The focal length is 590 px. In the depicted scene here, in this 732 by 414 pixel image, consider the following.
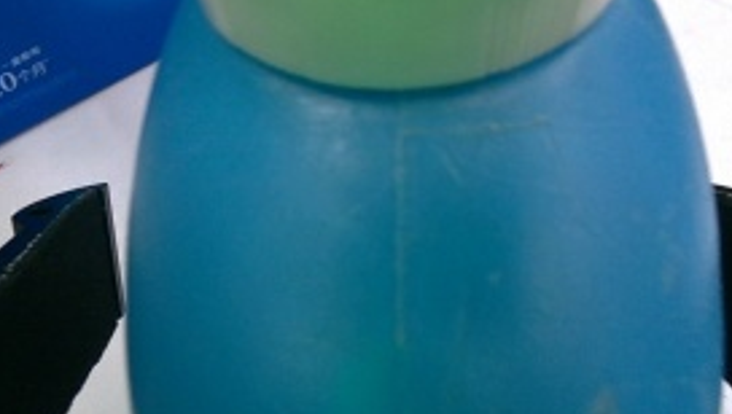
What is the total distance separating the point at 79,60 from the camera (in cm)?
27.0

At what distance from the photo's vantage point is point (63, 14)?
0.251m

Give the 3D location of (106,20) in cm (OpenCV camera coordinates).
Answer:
(-12.4, -8.9, 26.6)

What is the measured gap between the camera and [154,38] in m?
0.290

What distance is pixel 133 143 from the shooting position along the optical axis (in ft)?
0.884

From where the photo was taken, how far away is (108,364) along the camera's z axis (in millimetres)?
209

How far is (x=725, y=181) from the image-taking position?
0.787ft

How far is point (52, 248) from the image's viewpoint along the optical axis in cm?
7.5

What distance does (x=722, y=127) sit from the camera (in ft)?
0.836

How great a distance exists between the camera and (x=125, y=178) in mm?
257

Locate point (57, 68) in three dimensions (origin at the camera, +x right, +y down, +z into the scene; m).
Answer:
(-0.147, -0.066, 0.265)

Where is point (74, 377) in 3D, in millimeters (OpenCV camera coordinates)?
(-40, 24, 80)
